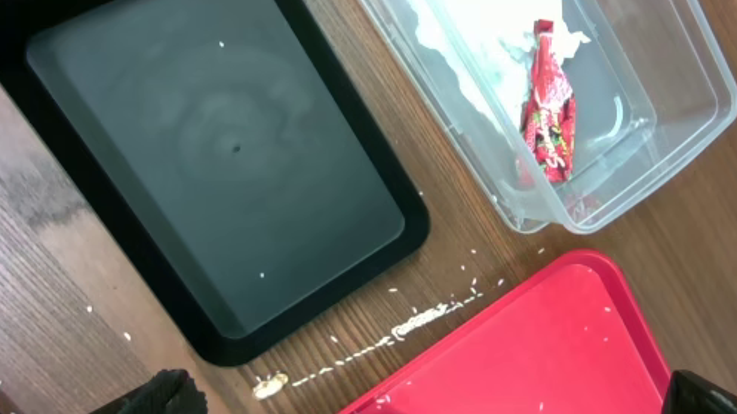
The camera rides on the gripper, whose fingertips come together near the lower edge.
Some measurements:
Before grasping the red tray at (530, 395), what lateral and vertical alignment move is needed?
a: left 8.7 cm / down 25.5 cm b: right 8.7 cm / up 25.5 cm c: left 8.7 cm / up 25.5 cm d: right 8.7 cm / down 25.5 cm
d: right 8.7 cm / down 25.5 cm
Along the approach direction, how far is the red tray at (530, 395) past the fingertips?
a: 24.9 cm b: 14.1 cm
a: 24.9 cm
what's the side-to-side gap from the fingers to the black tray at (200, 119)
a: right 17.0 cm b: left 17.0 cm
b: left 17.0 cm
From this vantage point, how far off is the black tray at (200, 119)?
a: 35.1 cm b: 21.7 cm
a: 35.1 cm
